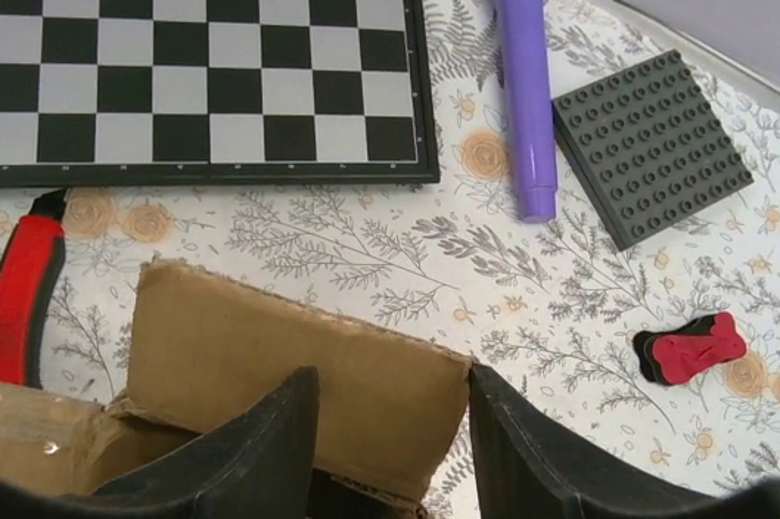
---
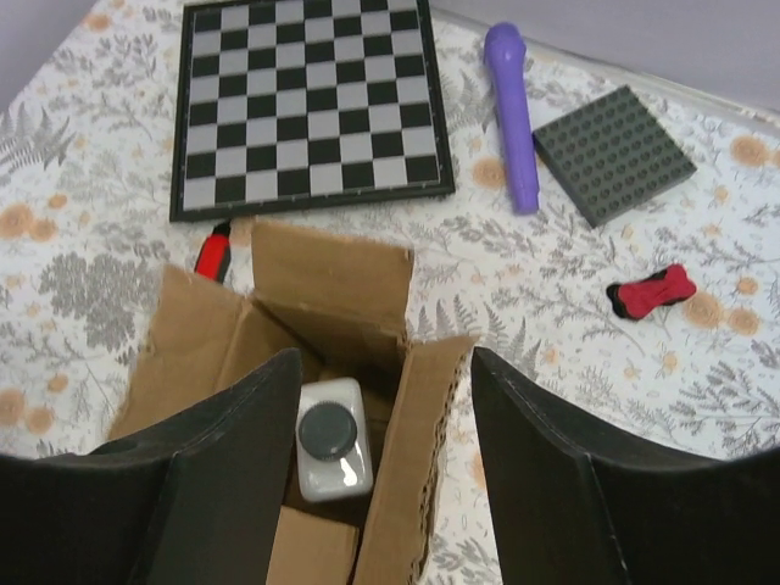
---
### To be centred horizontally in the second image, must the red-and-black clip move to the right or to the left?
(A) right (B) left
A

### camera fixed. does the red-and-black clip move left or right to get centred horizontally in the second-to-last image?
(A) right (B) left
B

